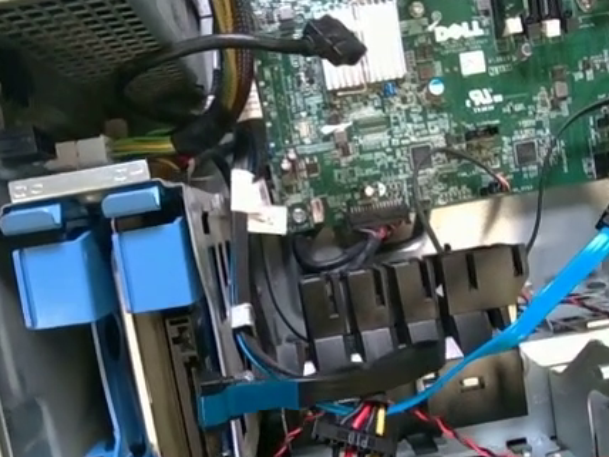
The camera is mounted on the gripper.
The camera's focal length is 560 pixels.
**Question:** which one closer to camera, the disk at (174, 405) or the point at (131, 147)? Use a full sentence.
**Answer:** Between the disk at (174, 405) and the point at (131, 147), the lens is nearest to the disk at (174, 405).

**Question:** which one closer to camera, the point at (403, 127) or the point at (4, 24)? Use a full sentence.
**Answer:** Between the point at (403, 127) and the point at (4, 24), the lens is nearest to the point at (4, 24).

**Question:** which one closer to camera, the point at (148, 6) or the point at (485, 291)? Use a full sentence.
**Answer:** Between the point at (148, 6) and the point at (485, 291), the lens is nearest to the point at (148, 6).

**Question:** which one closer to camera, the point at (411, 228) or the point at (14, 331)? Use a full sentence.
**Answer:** Between the point at (411, 228) and the point at (14, 331), the lens is nearest to the point at (14, 331).

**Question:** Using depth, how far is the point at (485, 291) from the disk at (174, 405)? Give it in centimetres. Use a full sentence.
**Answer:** Between the point at (485, 291) and the disk at (174, 405), the distance is 13.9 cm.

